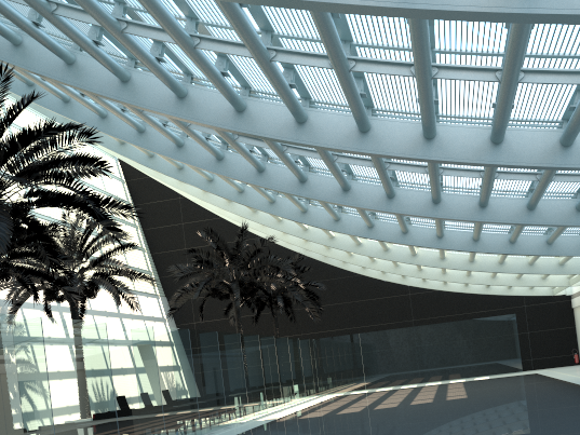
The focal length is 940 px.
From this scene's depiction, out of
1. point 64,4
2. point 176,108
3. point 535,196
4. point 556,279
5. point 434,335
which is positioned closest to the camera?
point 64,4

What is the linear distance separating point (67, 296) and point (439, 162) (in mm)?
16096

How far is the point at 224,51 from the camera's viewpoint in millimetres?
11686

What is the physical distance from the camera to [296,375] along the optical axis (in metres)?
37.7

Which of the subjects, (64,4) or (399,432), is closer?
(64,4)

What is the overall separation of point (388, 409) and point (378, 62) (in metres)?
15.6

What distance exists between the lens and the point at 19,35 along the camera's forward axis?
50.6ft

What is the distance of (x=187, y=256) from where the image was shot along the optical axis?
46.6 m

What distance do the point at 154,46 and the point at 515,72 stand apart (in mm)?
5232

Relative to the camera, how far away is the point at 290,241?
3905cm

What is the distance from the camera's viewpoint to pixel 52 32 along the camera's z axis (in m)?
15.4

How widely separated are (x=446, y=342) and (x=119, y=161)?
60.8 feet

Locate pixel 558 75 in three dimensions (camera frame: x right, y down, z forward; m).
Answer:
(3.00, -1.55, 10.97)

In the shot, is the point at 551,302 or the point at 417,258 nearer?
the point at 417,258

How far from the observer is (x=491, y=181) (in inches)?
670

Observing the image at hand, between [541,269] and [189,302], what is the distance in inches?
792

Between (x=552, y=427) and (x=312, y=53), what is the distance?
7.09 metres

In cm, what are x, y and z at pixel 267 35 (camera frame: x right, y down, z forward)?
(-27, -212, 1158)

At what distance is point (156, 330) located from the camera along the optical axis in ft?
67.1

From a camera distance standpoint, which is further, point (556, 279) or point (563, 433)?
point (556, 279)

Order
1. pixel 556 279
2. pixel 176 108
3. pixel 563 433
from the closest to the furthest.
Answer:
1. pixel 563 433
2. pixel 176 108
3. pixel 556 279

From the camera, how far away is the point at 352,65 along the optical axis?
11369mm

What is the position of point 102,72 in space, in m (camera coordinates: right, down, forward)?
(-2.93, -2.21, 15.09)
